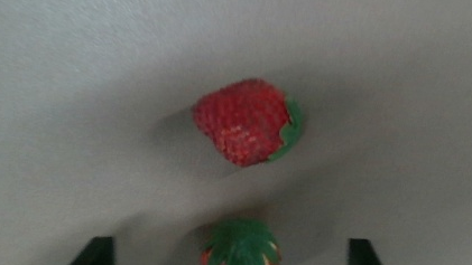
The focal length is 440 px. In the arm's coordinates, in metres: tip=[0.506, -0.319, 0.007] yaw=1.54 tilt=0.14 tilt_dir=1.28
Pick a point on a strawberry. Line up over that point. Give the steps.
Strawberry: at (249, 119)
Spot straight below the gripper: (231, 251)
Error right in the image: about 0.006 m
Error up in the image: about 0.052 m
Image right, in the arm's axes = (cos(yaw), sin(yaw)) = (cos(1.54), sin(1.54)) = (0.031, 1.000)
Image up, in the arm's axes = (-sin(yaw), cos(yaw)) = (-1.000, 0.031)
Move = error right * image right + error up * image up = 0.006 * (0.031, 1.000) + 0.052 * (-1.000, 0.031) = (-0.052, 0.008) m
Target = tip + move = (0.506, -0.319) + (-0.052, 0.008) = (0.454, -0.311) m
Length of the move = sqrt((-0.052)^2 + 0.008^2) = 0.053 m
Lined up before the move (within 0.02 m)? 0.053 >= 0.02, so no
